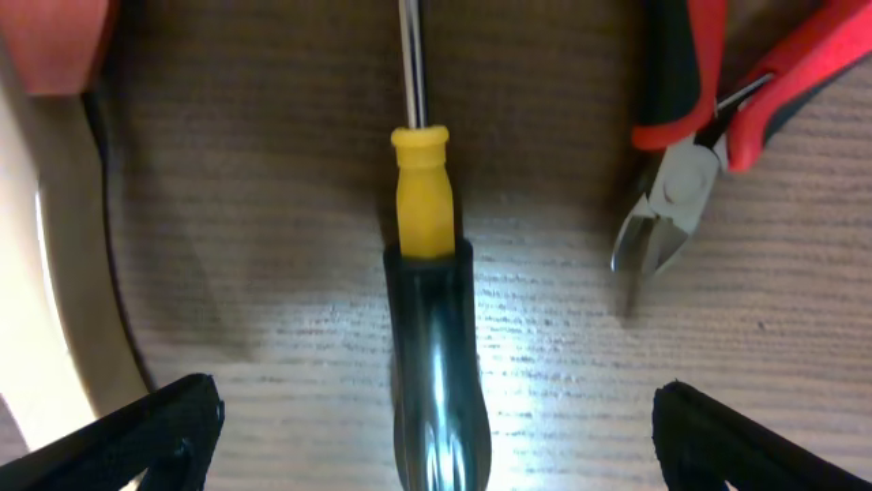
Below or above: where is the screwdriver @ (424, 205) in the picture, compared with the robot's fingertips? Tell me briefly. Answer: In the picture, the screwdriver @ (424, 205) is above the robot's fingertips.
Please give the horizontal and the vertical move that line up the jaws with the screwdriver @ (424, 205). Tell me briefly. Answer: Adjust 0.2 centimeters left and 4.2 centimeters up.
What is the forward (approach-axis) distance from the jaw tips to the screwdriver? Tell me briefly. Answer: Roughly 0.9 centimeters ahead of the tips.
